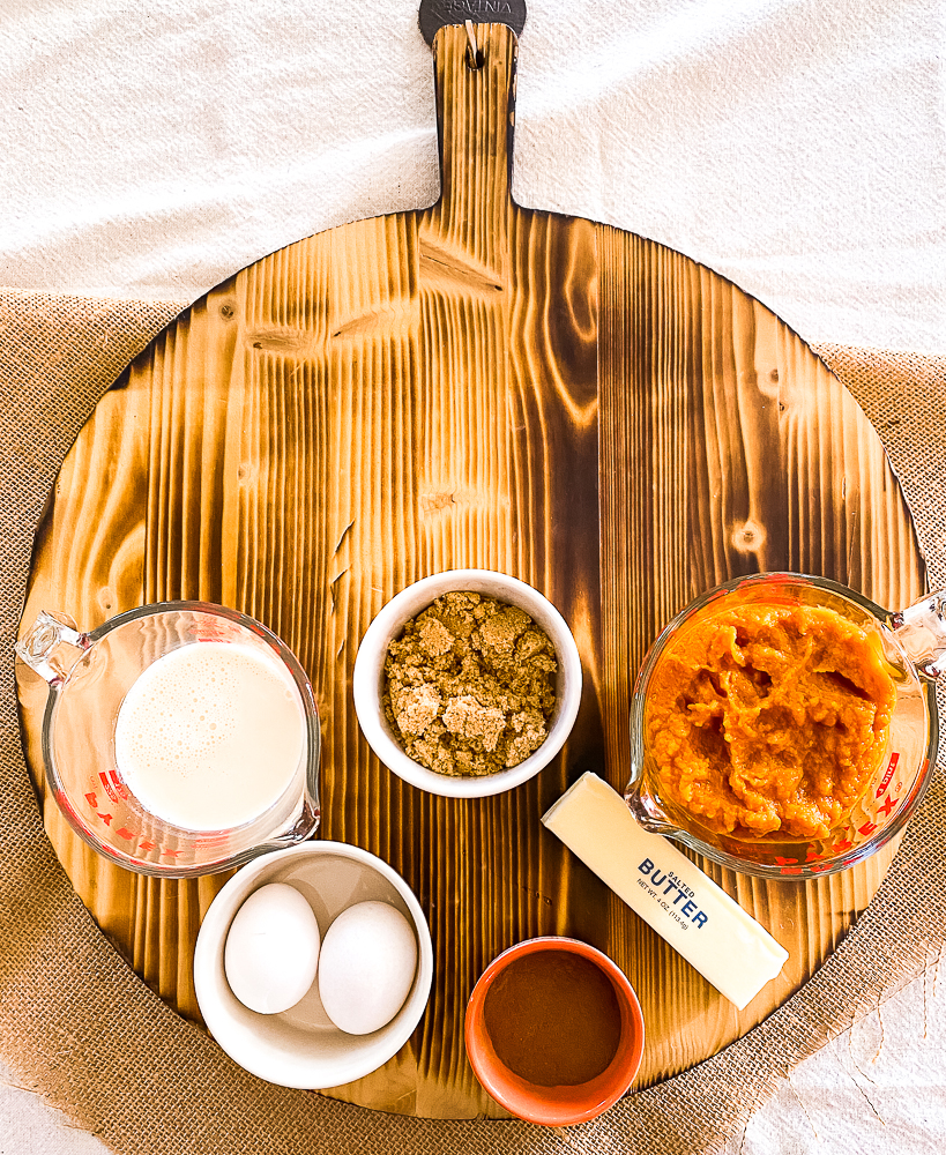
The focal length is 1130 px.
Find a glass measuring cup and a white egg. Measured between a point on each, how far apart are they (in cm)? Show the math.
Glass measuring cup: pixel (95, 722), depth ~ 48.6 cm
White egg: pixel (272, 949), depth ~ 46.3 cm
Offset in the image plane ~ 12.0 cm
Depth offset = 48.6 - 46.3 = 2.3 cm
Total distance = sqrt(offset in the image plane**2 + depth offset**2) = sqrt(12.0**2 + 2.3**2) = 12.2 cm
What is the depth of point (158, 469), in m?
0.523
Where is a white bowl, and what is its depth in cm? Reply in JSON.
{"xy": [307, 1022], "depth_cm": 48.9}
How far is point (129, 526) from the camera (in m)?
0.520
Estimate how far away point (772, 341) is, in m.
0.527
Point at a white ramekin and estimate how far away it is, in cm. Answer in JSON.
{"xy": [396, 625], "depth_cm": 47.5}
